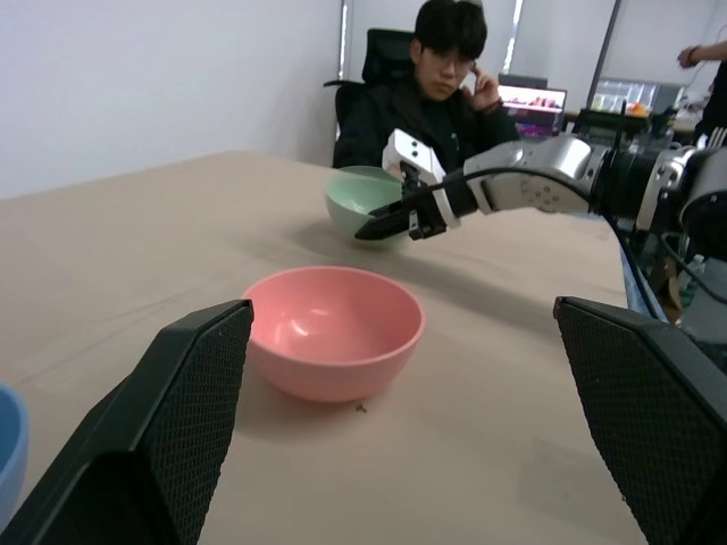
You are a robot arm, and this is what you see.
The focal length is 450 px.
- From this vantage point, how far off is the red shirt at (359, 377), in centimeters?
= red shirt not visible
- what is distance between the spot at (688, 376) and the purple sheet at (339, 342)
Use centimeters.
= not in this picture
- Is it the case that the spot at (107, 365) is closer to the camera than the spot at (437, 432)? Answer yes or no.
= no
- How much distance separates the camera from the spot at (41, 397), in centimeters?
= 29.1
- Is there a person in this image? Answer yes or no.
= yes
